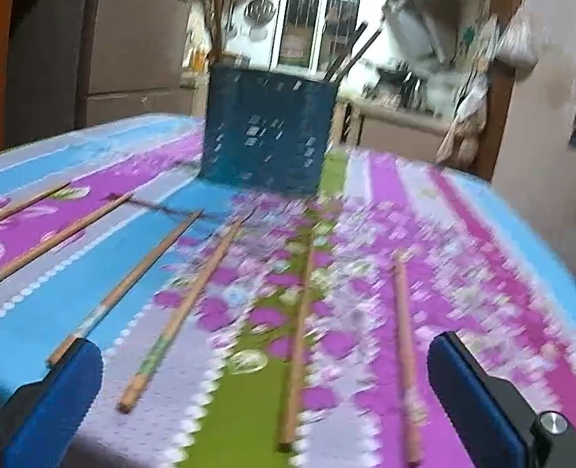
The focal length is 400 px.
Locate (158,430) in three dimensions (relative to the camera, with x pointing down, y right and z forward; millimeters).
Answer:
(84, -54, 147)

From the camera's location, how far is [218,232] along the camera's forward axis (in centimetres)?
33.9

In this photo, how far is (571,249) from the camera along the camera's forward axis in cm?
156.2

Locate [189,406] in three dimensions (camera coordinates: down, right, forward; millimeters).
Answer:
(79, -44, 164)

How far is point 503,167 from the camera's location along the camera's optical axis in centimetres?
146.3

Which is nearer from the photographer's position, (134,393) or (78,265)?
(134,393)

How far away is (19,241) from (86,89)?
82.3 centimetres

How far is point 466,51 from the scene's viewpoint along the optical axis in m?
1.890

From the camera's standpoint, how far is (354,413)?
0.580ft

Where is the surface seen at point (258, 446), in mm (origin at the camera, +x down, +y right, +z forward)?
(90, -11, 151)

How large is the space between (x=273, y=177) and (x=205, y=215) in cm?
11.0

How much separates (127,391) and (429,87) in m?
2.808

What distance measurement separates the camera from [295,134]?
424 millimetres

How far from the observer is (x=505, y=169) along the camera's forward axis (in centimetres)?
146.4

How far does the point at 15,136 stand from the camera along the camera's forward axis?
3.232ft

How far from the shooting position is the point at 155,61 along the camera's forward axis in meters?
1.181

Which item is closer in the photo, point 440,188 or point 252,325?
point 252,325

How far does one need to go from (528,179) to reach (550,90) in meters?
0.403

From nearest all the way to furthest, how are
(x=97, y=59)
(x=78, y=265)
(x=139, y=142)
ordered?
1. (x=78, y=265)
2. (x=139, y=142)
3. (x=97, y=59)

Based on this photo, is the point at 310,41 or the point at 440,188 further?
the point at 310,41

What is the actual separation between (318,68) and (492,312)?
3.604 m

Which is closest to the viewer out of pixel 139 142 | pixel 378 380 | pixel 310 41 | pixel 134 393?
pixel 134 393

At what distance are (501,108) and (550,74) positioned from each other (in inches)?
11.53
